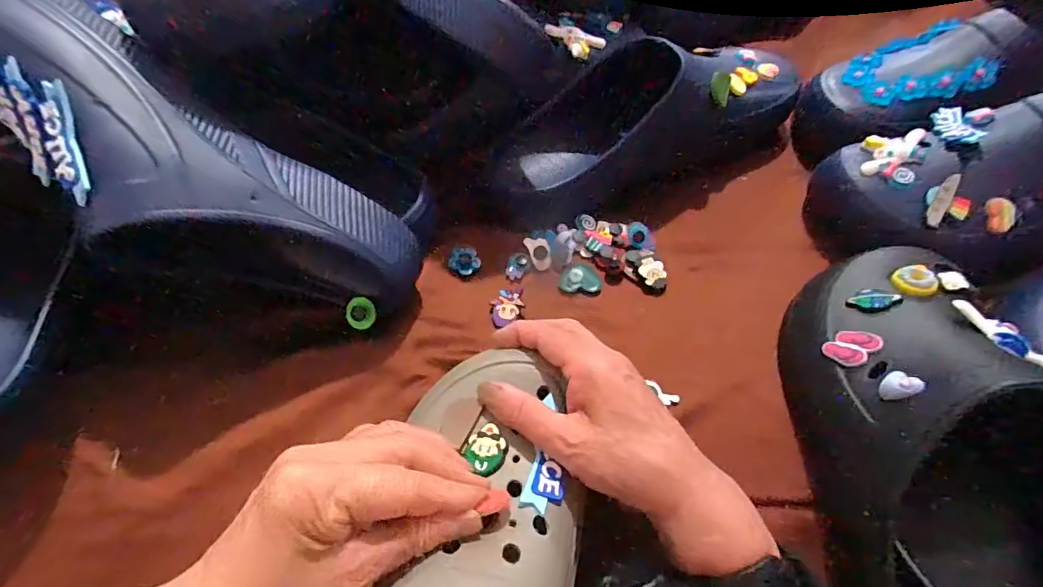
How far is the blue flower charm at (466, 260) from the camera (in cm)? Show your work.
Endpoints: (446, 262), (481, 262)
Physical span ≈ 2.9 cm
Apparent span = 481 - 446 = 35 px
Focal length ≈ 500 px
Depth = focal length · physical span / apparent span = 500 · 2.9 / 35 = 41.4 cm
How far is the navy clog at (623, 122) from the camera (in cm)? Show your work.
Endpoints: (484, 183), (794, 65)
Physical span ≈ 28.5 cm
Apparent span = √((794 - 484)² + (183 - 65)²) = 332 px
Depth = focal length · physical span / apparent span = 500 · 28.5 / 332 = 42.9 cm
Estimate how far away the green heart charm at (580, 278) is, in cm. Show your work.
Endpoints: (558, 282), (602, 282)
Physical span ≈ 3.5 cm
Apparent span = 602 - 558 = 44 px
Depth = focal length · physical span / apparent span = 500 · 3.5 / 44 = 39.8 cm
